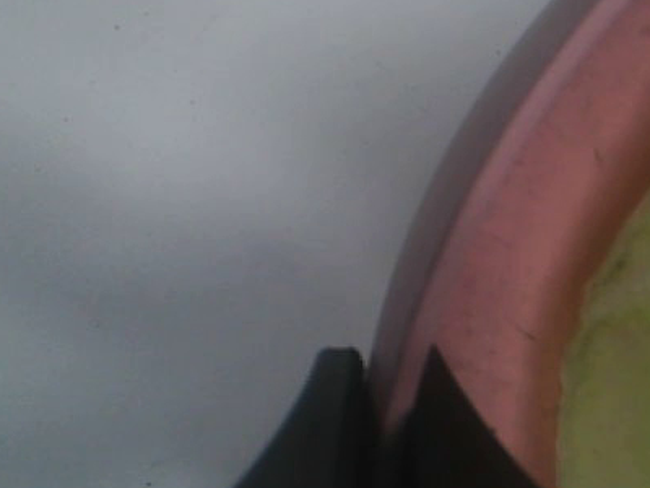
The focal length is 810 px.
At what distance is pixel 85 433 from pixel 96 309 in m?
0.039

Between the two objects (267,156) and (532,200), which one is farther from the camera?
(267,156)

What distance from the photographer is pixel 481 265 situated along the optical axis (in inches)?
4.66

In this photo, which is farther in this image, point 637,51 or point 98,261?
point 98,261

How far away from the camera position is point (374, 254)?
256mm

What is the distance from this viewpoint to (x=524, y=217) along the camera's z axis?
0.118m

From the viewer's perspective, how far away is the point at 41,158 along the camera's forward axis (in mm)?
216

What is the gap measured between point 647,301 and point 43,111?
15.6 cm

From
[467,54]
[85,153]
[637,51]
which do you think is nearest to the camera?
[637,51]

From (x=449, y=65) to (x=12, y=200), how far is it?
0.421ft

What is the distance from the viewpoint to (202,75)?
22.1 cm

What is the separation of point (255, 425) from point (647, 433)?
15.3cm

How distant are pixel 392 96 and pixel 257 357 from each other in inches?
3.55

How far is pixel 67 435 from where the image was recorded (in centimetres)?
24.5

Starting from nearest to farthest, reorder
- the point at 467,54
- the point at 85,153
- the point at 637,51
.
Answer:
1. the point at 637,51
2. the point at 85,153
3. the point at 467,54

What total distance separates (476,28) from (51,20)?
11.9cm

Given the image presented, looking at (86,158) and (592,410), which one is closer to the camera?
(592,410)

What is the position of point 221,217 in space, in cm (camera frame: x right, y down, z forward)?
(-3.0, -0.8, 23.6)

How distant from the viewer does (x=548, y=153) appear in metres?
0.116

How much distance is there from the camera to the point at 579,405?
0.130m

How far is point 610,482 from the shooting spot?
0.134 metres

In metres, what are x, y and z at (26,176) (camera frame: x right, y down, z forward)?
(-0.077, -0.018, 0.217)

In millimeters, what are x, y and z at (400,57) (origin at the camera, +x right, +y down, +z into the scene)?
(22, -55, 236)
